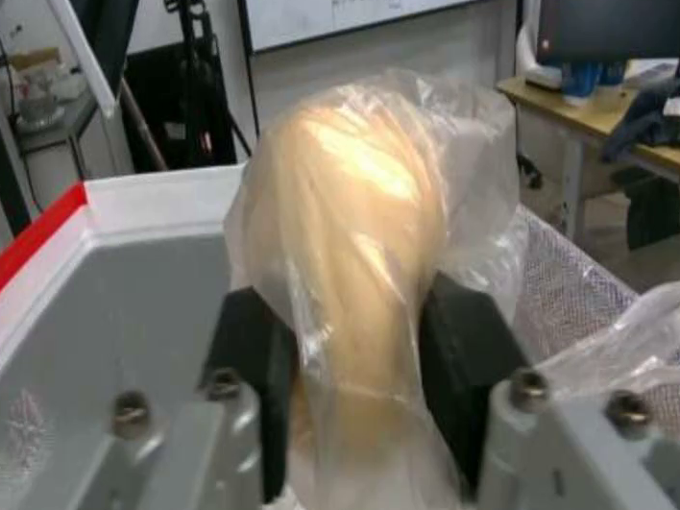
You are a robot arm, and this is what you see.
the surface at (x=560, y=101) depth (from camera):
53 inches
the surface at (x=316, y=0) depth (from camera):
89 inches
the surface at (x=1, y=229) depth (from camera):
43 inches
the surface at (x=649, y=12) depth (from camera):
43 inches
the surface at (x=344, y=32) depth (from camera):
94 inches
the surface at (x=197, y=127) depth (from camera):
77 inches
